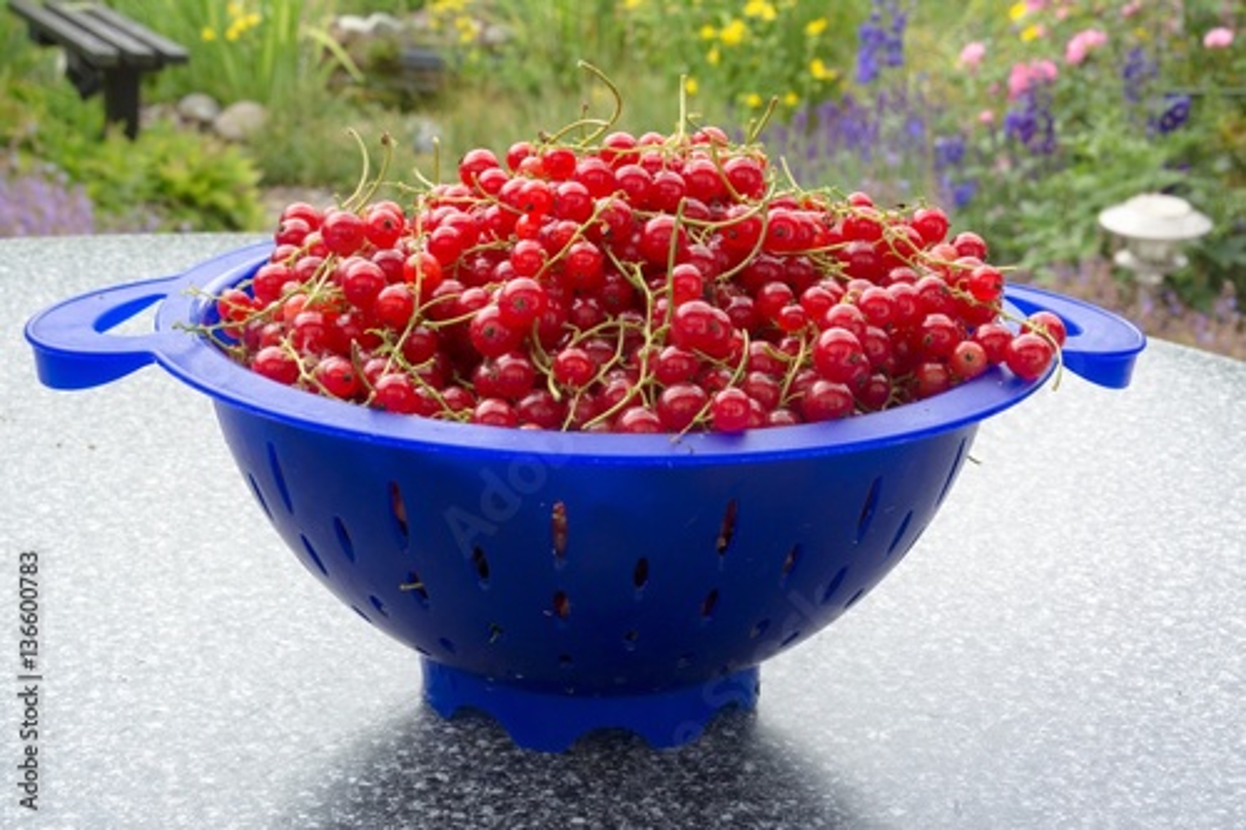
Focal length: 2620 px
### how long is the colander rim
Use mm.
201 mm.

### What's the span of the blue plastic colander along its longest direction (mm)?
258 mm.

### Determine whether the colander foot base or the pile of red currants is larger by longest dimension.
The pile of red currants.

